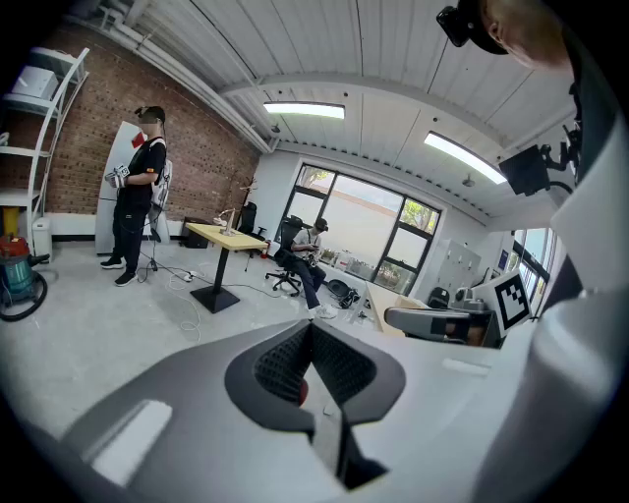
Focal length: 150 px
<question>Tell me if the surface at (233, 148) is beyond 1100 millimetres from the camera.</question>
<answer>Yes.</answer>
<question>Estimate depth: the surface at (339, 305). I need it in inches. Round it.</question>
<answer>Roughly 99 inches.</answer>
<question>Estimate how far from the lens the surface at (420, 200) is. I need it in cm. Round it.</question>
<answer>Roughly 284 centimetres.</answer>
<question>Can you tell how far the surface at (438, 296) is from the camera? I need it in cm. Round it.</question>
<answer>Roughly 243 centimetres.</answer>
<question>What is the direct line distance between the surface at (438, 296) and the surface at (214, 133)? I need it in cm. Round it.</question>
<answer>Roughly 555 centimetres.</answer>
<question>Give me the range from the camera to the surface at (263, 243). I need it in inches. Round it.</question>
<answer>Roughly 60 inches.</answer>
